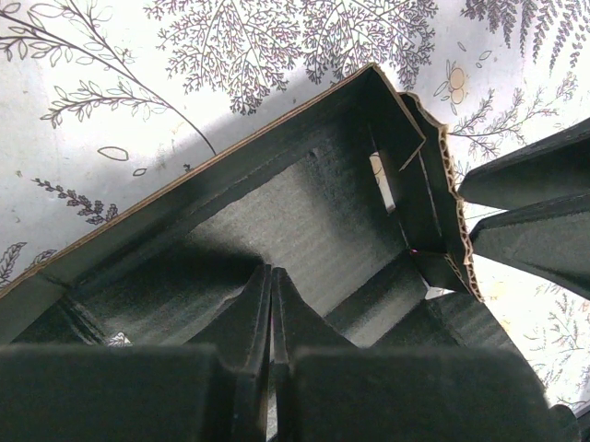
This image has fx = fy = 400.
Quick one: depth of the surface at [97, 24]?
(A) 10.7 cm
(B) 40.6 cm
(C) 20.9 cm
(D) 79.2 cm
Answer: A
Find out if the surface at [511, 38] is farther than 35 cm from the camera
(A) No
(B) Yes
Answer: A
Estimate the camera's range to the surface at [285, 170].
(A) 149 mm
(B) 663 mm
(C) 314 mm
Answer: A
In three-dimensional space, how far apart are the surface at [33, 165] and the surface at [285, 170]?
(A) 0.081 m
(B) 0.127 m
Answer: A
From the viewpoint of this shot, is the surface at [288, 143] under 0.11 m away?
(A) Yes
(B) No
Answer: B
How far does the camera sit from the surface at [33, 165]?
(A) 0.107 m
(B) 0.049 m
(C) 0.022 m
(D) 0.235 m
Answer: A
